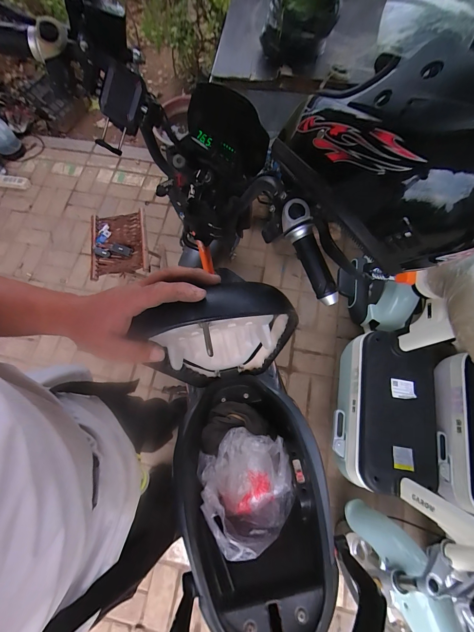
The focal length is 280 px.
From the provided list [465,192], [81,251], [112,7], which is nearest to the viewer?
[465,192]

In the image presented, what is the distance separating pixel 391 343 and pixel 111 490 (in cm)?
92.2

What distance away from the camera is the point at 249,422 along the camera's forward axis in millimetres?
651

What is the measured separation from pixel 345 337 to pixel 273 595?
101.2 cm

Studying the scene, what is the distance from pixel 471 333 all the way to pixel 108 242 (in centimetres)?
124.4

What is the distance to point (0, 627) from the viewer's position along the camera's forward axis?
20.9cm

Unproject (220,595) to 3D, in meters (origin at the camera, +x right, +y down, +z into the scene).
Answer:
(-0.027, 0.445, 0.449)

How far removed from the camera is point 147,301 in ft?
0.84

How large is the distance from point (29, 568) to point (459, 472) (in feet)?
3.69

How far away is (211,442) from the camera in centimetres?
64.0

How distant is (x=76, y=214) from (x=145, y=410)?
119.6cm

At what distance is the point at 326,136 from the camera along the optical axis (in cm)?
31.2

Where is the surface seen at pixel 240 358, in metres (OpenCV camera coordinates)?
(0.009, 0.101, 0.679)

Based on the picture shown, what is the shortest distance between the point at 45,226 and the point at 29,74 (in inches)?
48.04

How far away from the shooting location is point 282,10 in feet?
3.62

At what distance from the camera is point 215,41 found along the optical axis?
173.3cm

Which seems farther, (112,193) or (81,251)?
(112,193)

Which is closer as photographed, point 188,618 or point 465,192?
point 465,192

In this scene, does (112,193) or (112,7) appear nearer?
(112,7)

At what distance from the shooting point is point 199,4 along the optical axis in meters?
1.74

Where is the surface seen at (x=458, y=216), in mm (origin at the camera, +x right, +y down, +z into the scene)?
(242, -109, 308)

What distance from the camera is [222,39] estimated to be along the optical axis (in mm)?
1638

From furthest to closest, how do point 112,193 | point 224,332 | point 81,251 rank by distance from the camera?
point 112,193
point 81,251
point 224,332
